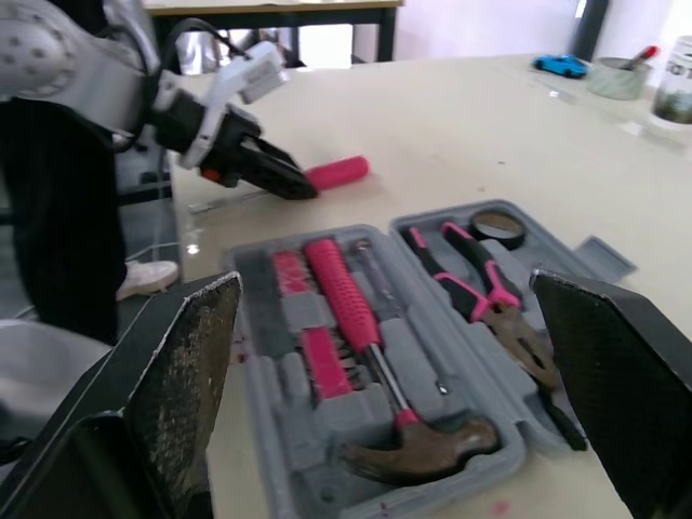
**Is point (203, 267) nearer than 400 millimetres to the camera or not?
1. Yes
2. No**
1

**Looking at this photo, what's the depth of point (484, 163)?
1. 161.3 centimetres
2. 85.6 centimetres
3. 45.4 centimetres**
3

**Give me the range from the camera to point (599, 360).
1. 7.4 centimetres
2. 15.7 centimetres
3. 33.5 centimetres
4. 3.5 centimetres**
1

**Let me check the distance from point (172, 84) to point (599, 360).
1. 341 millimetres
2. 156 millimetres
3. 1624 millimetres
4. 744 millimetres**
1

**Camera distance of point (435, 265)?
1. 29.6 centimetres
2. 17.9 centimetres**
1

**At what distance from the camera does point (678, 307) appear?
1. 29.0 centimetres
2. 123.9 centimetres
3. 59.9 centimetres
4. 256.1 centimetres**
1

